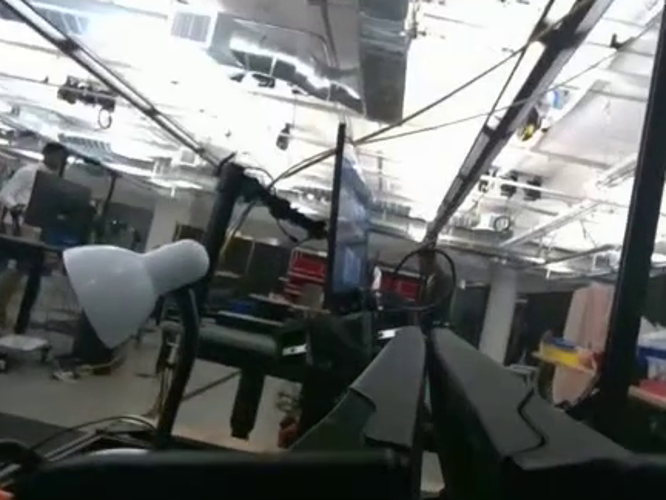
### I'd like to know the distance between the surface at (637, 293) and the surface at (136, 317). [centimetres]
Around 68.5 cm.

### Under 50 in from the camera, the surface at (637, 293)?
yes

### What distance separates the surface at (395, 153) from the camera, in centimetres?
It's 405.9 cm away.

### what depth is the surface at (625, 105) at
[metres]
Approximately 3.028 m.

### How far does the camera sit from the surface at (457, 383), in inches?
Depth: 3.1 in.

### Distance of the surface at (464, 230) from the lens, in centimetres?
Somewhere near 421.0 cm.

